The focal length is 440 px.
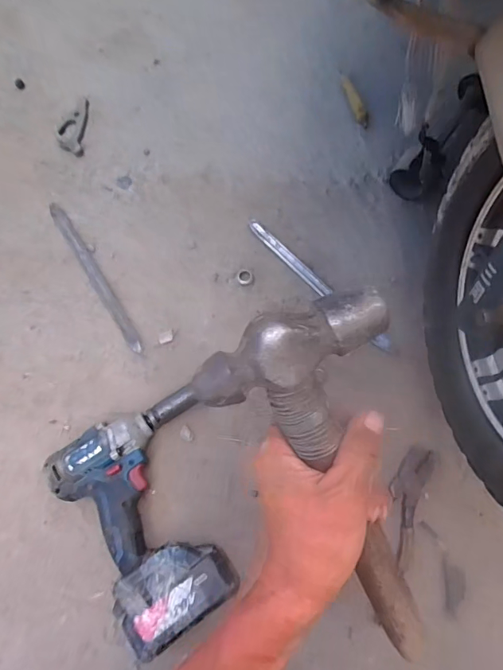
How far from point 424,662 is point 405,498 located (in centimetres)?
15.9

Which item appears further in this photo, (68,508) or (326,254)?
(326,254)

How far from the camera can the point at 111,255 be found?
2.156ft

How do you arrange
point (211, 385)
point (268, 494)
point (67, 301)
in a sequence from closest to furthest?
1. point (211, 385)
2. point (268, 494)
3. point (67, 301)

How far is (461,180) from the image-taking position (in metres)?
0.41

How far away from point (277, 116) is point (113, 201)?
302mm

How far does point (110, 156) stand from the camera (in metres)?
0.73

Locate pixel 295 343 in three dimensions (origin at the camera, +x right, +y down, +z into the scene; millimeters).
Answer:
(26, 5, 260)

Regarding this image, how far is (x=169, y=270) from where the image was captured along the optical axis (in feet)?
2.12

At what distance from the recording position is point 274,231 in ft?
2.17

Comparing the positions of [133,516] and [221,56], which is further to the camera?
[221,56]

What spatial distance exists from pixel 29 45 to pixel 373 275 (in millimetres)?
766

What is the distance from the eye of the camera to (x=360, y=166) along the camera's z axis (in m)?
0.69

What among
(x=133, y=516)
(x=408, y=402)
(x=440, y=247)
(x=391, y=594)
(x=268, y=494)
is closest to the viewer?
(x=268, y=494)

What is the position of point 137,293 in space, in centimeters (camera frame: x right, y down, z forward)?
(-16.3, -6.0, 63.3)

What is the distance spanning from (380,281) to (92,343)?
40.8 cm

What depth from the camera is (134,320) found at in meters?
0.62

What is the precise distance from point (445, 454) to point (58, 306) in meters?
0.55

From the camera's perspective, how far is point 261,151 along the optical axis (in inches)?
28.04

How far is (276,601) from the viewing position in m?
0.28

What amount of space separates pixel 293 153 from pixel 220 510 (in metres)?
0.54

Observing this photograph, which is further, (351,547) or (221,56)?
(221,56)

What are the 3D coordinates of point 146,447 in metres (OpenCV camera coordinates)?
(-0.129, 0.138, 0.545)
